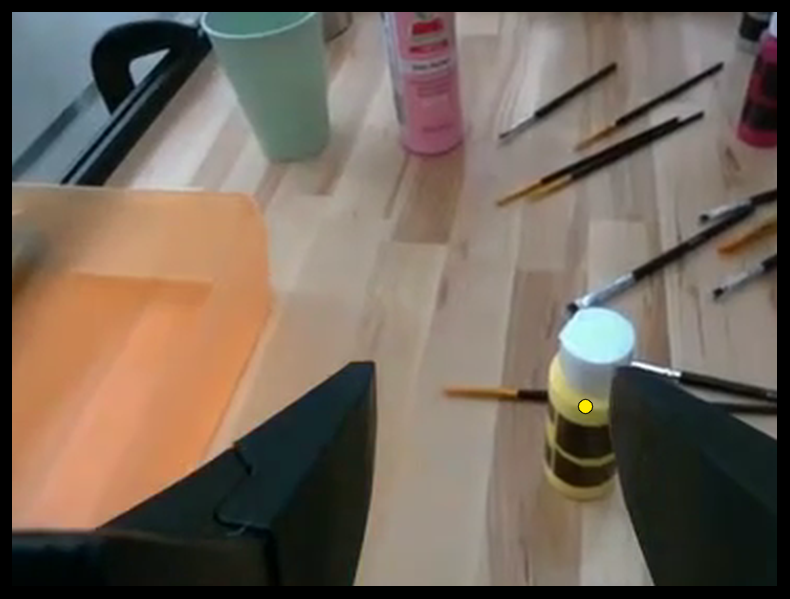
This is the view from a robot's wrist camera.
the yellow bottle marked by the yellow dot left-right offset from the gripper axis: 46 millimeters right
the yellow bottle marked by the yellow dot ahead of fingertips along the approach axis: 132 millimeters
